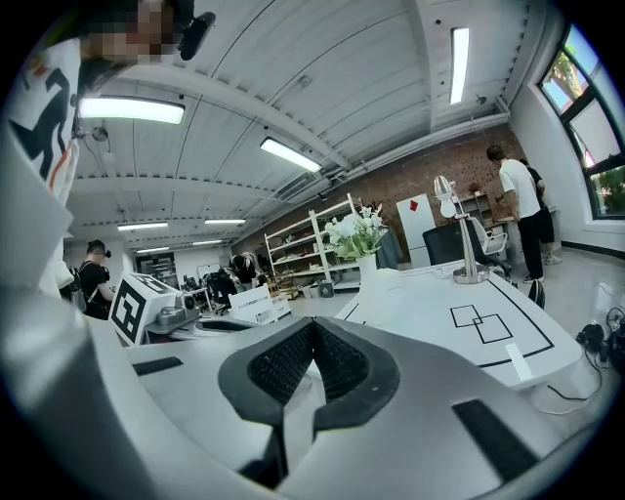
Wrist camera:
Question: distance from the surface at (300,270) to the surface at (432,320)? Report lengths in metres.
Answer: About 4.05 meters.

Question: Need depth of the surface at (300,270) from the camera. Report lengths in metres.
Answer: Its depth is about 4.24 meters.

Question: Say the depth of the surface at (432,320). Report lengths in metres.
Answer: 0.30 meters, roughly.

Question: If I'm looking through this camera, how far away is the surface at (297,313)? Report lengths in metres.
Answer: 2.55 meters from the camera.

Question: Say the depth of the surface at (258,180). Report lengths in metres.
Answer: 3.01 meters, roughly.

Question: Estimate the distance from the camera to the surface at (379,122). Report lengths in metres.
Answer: 1.96 meters or so.

